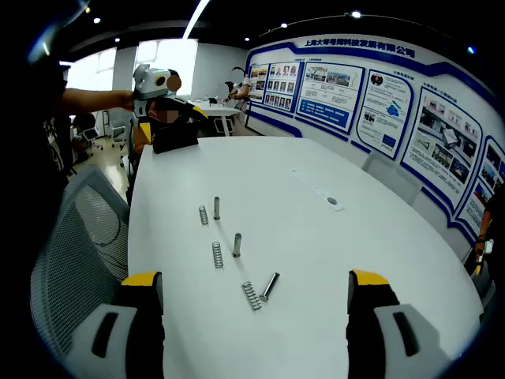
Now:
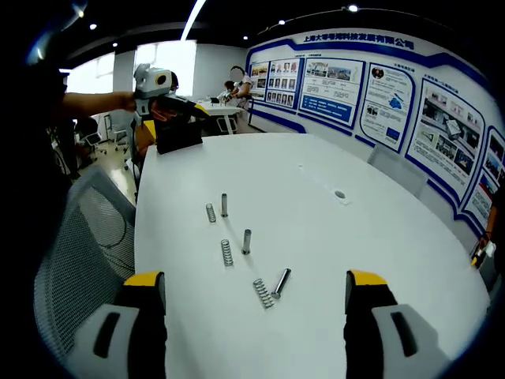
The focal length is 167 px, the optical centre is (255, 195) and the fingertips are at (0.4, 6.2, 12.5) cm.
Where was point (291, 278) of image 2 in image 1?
[280, 282]
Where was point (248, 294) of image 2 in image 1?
[238, 296]
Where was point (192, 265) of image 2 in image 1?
[185, 266]
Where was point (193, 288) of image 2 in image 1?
[185, 289]
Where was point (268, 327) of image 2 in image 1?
[258, 328]
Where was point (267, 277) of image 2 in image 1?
[255, 280]
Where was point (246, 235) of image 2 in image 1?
[237, 239]
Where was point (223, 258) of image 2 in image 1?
[214, 260]
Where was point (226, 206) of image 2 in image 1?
[218, 209]
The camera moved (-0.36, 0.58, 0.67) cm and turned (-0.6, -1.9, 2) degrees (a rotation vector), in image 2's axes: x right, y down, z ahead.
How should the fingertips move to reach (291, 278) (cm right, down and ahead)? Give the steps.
Match in image 1: (280, 282)
Lens distortion: small
Corrected for the turn = (280, 282) rotated by (0.6, 1.9, -2) degrees = (289, 279)
Shift in x = 289 − 291 = -2 px, too small to triangulate
Depth by eye ≈ 26.1 cm
Right of the camera ≈ 6.4 cm
Down from the camera ≈ 14.6 cm
From the fingertips = (right, down, depth) − fingertips = (6.4, 14.6, 26.1) − (0.4, 6.2, 12.5) = (6.0, 8.4, 13.6) cm
Would the fingertips close on that exact spot? no
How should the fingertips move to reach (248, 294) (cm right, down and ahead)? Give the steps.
Match in image 1: (238, 296)
Lens distortion: too large to triangulate
Depth by eye ≈ 23.1 cm
Right of the camera ≈ -1.0 cm
Down from the camera ≈ 15.8 cm
From the fingertips = (right, down, depth) − fingertips = (-1.0, 15.8, 23.1) − (0.4, 6.2, 12.5) = (-1.4, 9.6, 10.6) cm
Would the fingertips close on that exact spot? no
